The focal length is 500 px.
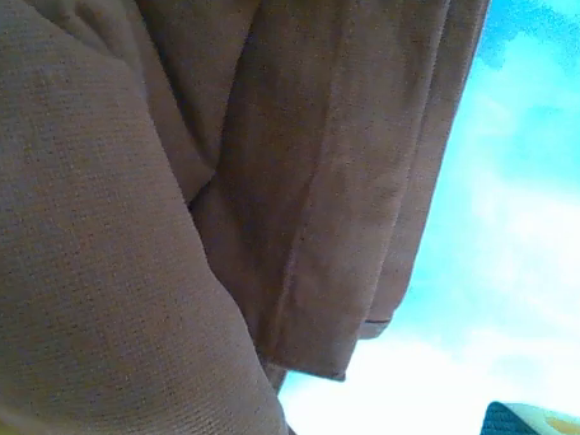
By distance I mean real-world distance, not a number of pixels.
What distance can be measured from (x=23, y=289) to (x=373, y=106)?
0.267 ft

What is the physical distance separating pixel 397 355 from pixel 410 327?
1.1cm

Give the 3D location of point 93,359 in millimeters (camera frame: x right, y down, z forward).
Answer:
(-26, 18, 63)

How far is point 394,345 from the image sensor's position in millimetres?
154

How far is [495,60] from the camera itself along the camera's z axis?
0.413 ft

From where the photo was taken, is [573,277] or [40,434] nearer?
[40,434]

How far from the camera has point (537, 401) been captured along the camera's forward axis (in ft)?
0.488

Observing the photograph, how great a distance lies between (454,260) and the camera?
0.142 metres

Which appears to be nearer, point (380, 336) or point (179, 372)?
point (179, 372)

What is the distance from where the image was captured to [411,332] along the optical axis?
0.498 feet

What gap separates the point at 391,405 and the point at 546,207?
3.03 inches

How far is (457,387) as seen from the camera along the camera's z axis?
0.153 metres

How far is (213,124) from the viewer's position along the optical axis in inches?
4.72

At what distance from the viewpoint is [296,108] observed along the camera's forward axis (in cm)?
11.5

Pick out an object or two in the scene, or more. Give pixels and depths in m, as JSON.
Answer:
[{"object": "pants", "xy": [92, 310], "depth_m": 0.063}]

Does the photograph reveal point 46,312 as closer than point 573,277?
Yes

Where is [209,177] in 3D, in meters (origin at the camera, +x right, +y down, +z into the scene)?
(-0.020, -0.010, 0.126)

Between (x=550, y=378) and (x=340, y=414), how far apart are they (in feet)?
0.214
